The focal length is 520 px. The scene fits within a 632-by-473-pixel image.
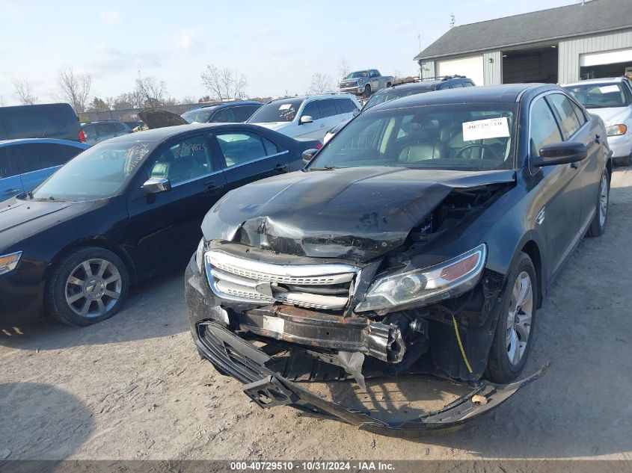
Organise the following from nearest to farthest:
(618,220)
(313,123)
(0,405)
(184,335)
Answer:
(0,405), (184,335), (618,220), (313,123)

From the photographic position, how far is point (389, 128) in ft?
14.3

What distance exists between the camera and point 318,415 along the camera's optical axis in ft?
8.77

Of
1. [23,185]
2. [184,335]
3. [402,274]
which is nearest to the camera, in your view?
[402,274]

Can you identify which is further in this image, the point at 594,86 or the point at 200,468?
the point at 594,86

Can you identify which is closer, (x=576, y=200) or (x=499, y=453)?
(x=499, y=453)

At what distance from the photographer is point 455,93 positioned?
443cm

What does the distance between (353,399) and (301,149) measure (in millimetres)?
4553

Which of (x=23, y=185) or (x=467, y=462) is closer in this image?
(x=467, y=462)

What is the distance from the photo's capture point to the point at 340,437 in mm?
2879

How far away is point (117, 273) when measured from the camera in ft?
16.3

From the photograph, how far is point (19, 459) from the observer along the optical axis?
3008mm

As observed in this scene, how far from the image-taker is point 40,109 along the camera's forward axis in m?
12.2

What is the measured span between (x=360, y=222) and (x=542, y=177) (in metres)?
1.66

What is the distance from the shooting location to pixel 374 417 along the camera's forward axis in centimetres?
248

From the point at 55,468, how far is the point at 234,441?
100 cm

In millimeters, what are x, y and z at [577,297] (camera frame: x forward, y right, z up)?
(4250, 2152, -506)

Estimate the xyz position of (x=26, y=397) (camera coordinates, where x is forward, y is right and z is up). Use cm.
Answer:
(367, -206, -115)

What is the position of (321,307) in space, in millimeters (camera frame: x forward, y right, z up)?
(2684, 27, -370)

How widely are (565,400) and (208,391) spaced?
2.23m

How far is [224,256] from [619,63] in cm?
3112

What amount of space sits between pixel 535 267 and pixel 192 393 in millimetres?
2438

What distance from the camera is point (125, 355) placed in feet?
13.5
